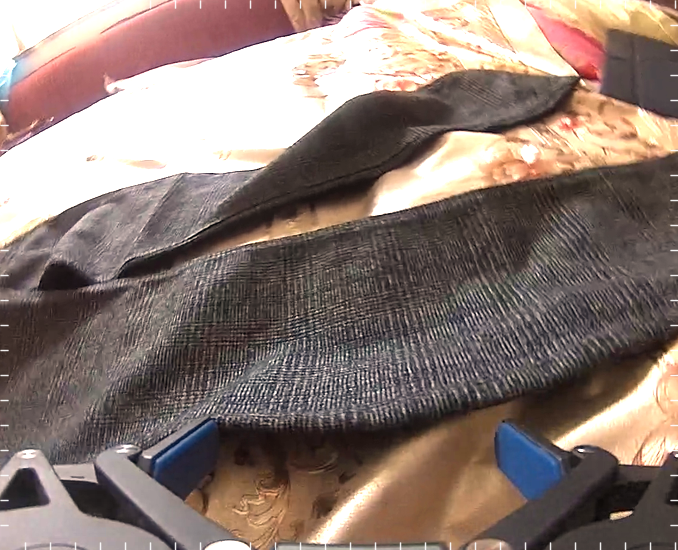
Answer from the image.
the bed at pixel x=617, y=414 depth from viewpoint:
13 centimetres
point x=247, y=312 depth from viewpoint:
23 centimetres
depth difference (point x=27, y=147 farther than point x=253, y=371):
83 centimetres
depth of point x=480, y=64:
48 centimetres
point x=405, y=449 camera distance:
15 centimetres
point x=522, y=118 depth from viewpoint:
34 centimetres
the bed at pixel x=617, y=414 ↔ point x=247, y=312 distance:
18 centimetres
